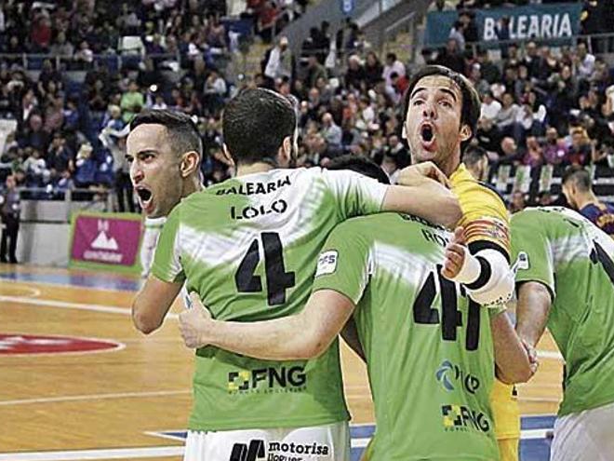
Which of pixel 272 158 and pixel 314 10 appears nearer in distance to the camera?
pixel 272 158

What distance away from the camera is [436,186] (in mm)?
4249

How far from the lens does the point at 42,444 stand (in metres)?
9.57

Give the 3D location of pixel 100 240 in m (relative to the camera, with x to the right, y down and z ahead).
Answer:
(-4.02, 0.20, 29.71)

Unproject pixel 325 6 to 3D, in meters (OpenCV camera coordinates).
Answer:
(0.42, -5.25, 35.78)

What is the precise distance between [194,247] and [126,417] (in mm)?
6720

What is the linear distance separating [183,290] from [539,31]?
84.3 ft

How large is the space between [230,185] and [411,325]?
0.71 m

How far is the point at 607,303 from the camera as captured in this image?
16.3ft

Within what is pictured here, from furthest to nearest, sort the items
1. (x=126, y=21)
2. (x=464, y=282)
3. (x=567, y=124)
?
1. (x=126, y=21)
2. (x=567, y=124)
3. (x=464, y=282)

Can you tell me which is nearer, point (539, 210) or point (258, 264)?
point (258, 264)

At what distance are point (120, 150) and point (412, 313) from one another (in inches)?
1069

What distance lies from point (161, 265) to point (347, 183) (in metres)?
0.61

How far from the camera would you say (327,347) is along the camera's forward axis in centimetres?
417

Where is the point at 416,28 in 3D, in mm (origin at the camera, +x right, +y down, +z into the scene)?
(2401, -4433, 33533)

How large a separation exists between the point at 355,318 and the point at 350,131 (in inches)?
945

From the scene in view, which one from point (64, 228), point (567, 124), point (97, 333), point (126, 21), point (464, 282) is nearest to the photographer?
point (464, 282)

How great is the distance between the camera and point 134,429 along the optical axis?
407 inches

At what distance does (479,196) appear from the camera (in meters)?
4.51

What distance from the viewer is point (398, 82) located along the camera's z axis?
29.6m

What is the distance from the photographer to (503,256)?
408cm

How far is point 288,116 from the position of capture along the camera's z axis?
4310 millimetres

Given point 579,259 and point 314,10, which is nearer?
point 579,259
